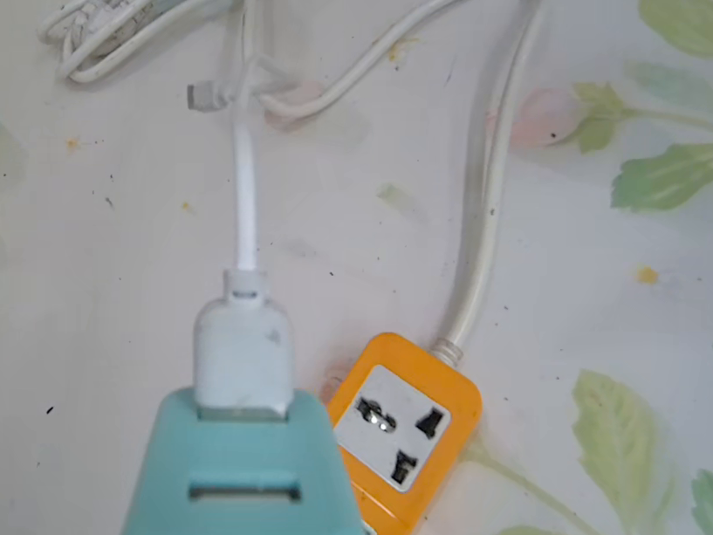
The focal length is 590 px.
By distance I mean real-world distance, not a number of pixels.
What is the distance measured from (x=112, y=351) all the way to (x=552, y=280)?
0.720 ft

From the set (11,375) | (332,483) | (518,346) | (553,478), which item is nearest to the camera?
(332,483)

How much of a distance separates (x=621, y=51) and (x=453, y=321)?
16.4cm

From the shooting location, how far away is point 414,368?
9.68 inches

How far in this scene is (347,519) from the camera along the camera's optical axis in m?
0.066

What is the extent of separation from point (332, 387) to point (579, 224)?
13.3cm

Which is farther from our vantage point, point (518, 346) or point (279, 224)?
point (279, 224)

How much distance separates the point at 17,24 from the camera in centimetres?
42.1

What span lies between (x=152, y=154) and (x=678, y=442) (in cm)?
29.4

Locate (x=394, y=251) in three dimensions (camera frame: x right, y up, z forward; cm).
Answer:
(1.5, 0.8, 30.1)

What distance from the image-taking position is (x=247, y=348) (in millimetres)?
85

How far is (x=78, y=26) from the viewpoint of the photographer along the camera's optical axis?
14.46 inches

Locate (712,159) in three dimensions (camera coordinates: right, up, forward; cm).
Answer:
(15.4, 4.6, 29.8)

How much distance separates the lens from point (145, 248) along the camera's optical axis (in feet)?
1.053

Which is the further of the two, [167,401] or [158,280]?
[158,280]

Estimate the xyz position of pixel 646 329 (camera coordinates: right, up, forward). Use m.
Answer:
(0.115, -0.023, 0.272)

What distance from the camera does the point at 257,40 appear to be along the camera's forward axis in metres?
0.371

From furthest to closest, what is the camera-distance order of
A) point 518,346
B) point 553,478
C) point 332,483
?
point 518,346, point 553,478, point 332,483

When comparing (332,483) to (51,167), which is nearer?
(332,483)

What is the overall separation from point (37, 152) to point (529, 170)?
305 millimetres

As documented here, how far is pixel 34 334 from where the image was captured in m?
0.309

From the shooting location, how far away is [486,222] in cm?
28.5

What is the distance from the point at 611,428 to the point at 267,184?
19.4cm
